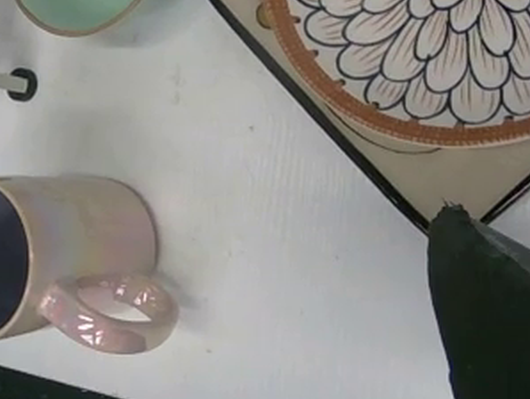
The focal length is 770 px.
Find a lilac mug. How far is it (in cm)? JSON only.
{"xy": [64, 234], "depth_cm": 39.5}
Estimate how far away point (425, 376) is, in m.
0.390
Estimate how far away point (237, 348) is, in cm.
44.5
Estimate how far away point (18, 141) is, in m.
0.541
